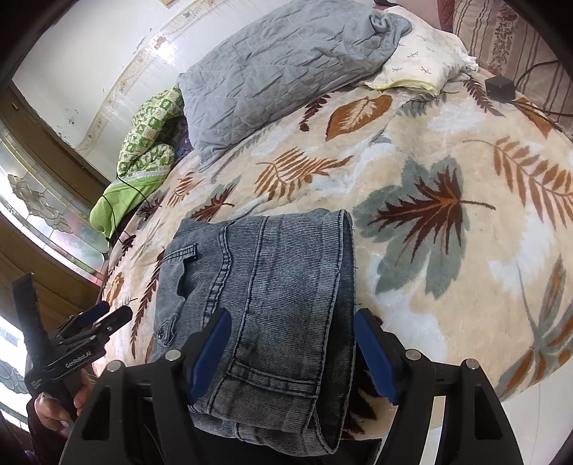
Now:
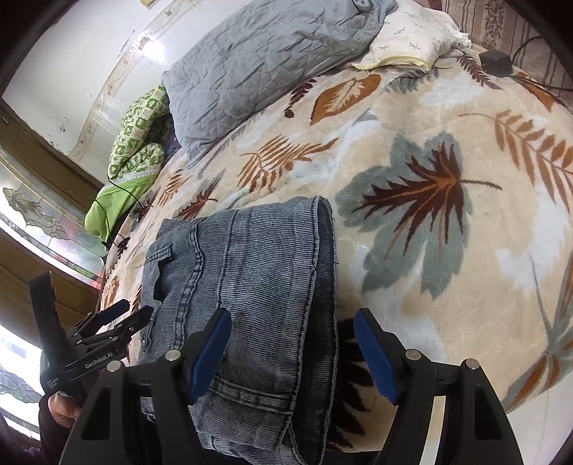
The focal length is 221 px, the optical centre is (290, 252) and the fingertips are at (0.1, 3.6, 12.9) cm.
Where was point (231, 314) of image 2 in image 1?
[263, 309]
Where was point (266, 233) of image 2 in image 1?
[296, 239]
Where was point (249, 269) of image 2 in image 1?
[279, 270]
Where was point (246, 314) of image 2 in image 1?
[277, 309]
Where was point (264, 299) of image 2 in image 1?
[294, 296]
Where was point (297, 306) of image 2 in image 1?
[323, 302]
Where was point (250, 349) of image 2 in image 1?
[280, 340]
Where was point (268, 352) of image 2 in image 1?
[297, 342]
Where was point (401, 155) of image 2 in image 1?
[411, 176]
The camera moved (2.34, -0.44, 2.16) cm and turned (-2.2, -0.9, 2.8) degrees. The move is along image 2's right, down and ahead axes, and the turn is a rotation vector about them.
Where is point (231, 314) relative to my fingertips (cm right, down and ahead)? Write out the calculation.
Same point in image 1: (263, 309)
Lens distortion: small
With the camera's turn undone = (263, 309) rotated by (2.2, 0.9, -2.8) degrees = (269, 301)
Disparity in x = 269 - 231 = 38 px
Pixels from centre = 269 - 290 = -21 px
Depth = (focal length * move right - pixels from centre * move ahead) / disparity = (221 * 2.34 - (-21) * 2.16) / 38 = (517.14 - (-45.36)) / 38 = 562.5 / 38 = 14.8 cm
Right of the camera: about -4.2 cm
Down from the camera: about 4.4 cm
From the fingertips = (right, down, depth) - fingertips = (-4.2, 4.4, 14.8) - (0.1, 3.6, 12.9) = (-4.3, 0.8, 1.9) cm
If I closed now, would that point be between the fingertips? no
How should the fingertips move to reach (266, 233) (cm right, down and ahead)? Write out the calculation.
Same point in image 1: (296, 239)
Lens distortion: small
With the camera's turn undone = (296, 239) rotated by (2.2, 0.9, -2.8) degrees = (299, 230)
Disparity in x = 299 - 266 = 33 px
Pixels from centre = 299 - 290 = 9 px
Depth = (focal length * move right - pixels from centre * move ahead) / disparity = (221 * 2.34 - 9 * 2.16) / 33 = (517.14 - 19.44) / 33 = 497.7 / 33 = 15.1 cm
Right of the camera = (x - centre x) * depth / focal length = (266 - 290) * 15.1 / 221 = -1.6 cm
Down from the camera = (y - centre y) * depth / focal length = (233 - 252) * 15.1 / 221 = -1.3 cm
From the fingertips = (right, down, depth) - fingertips = (-1.6, -1.3, 15.1) - (0.1, 3.6, 12.9) = (-1.7, -4.9, 2.2) cm
If I closed now, would that point be between the fingertips? no
